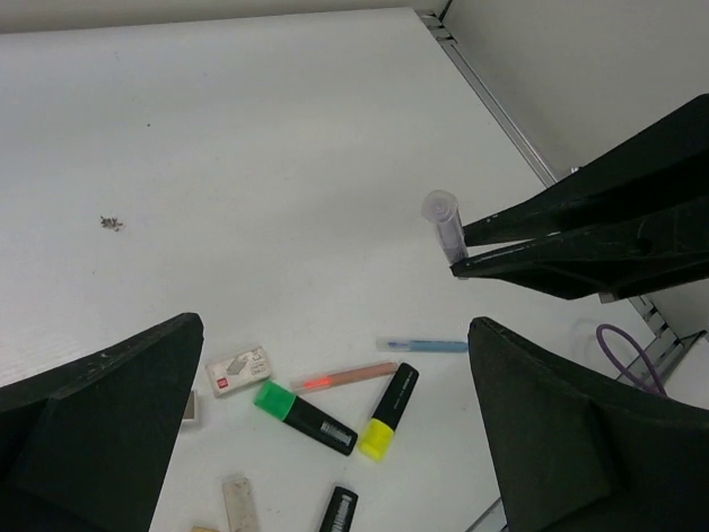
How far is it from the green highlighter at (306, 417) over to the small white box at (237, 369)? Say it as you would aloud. eight centimetres
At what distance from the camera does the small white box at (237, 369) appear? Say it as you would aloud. forty centimetres
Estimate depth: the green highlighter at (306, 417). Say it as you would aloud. forty-one centimetres
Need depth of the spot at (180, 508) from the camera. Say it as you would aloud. thirty-five centimetres
